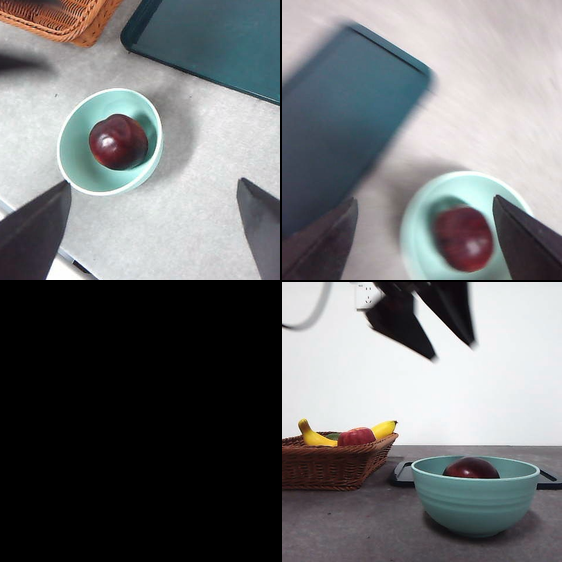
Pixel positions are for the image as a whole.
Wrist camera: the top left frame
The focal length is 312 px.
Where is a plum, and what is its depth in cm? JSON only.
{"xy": [118, 142], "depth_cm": 30.6}
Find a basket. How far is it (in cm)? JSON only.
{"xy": [73, 3], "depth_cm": 50.7}
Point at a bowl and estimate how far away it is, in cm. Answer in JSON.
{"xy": [75, 157], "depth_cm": 33.9}
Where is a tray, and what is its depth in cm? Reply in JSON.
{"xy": [238, 32], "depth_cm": 39.7}
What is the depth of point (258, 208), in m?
0.10
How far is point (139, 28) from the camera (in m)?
0.45
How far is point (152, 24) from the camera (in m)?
0.45
